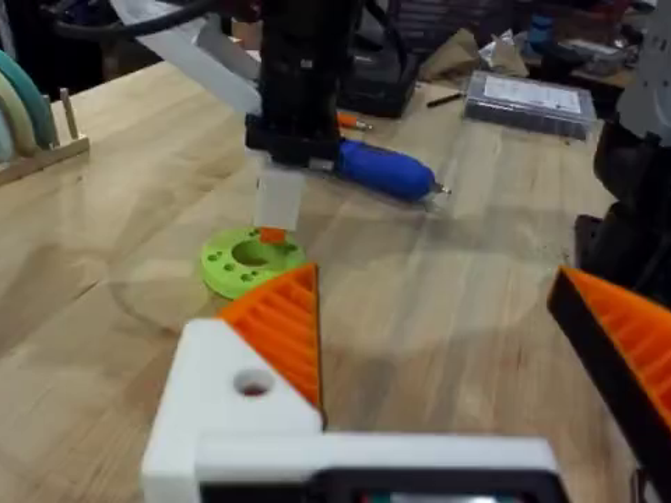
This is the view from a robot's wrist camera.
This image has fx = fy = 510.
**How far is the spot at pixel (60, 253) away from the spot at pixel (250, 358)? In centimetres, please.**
Roughly 37.1 centimetres in a straight line.

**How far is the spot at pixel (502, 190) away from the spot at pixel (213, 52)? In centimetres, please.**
Roughly 40.9 centimetres in a straight line.

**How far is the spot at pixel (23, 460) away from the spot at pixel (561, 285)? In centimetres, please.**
Roughly 30.0 centimetres in a straight line.

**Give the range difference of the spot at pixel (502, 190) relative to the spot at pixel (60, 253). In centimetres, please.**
Approximately 18.8 centimetres.

